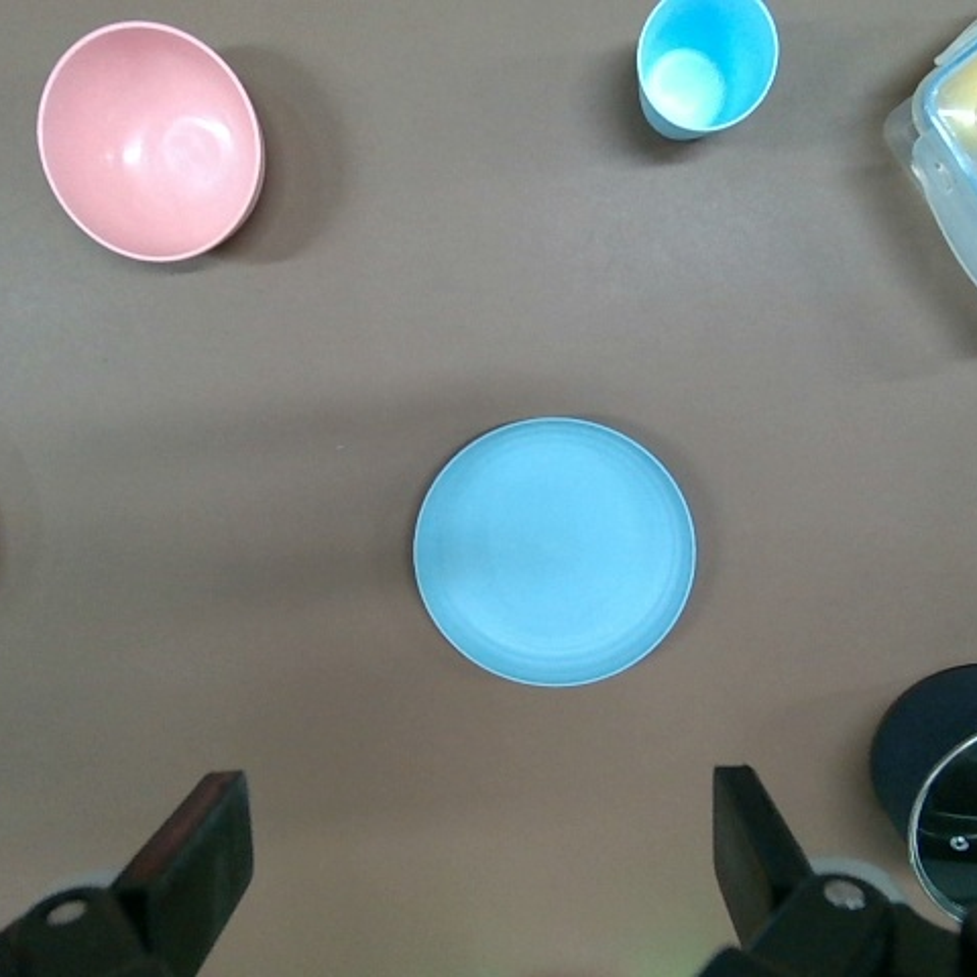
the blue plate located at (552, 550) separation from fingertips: 42 centimetres.
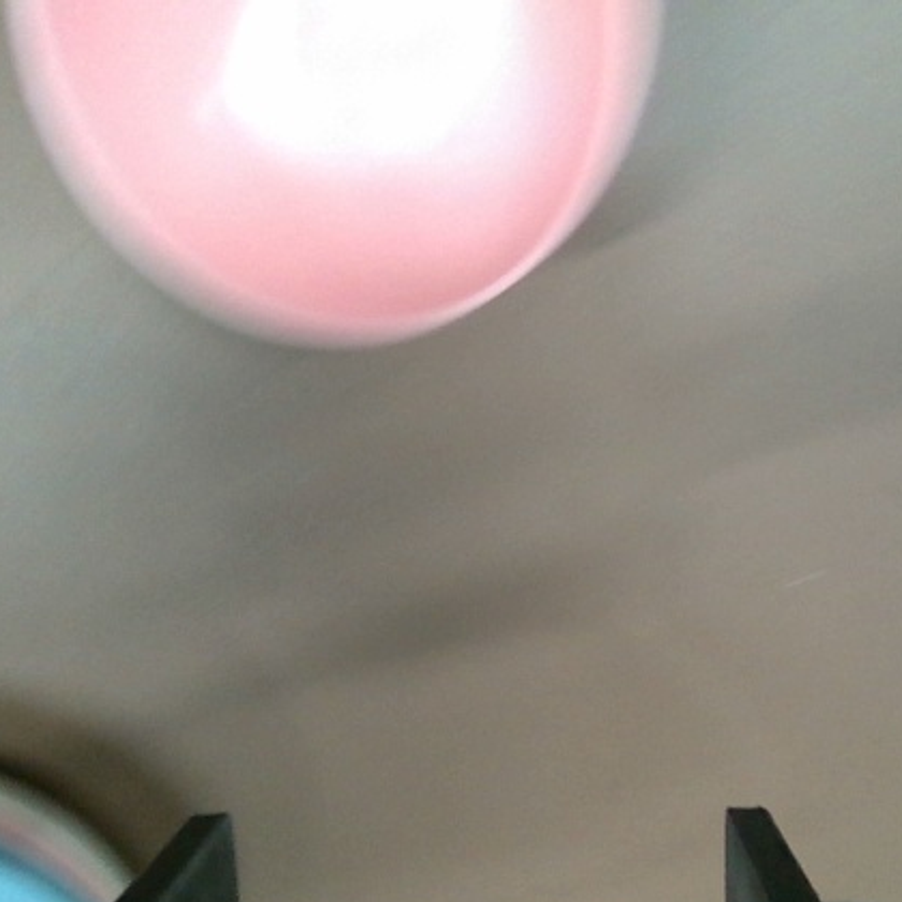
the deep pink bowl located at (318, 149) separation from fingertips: 18 centimetres.
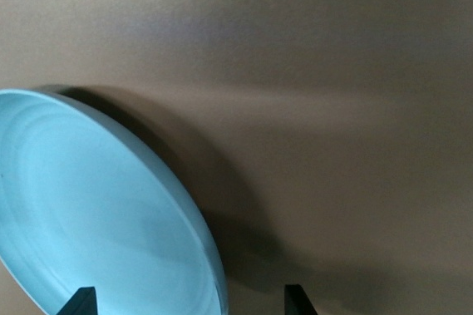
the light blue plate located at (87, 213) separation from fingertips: 9 centimetres.
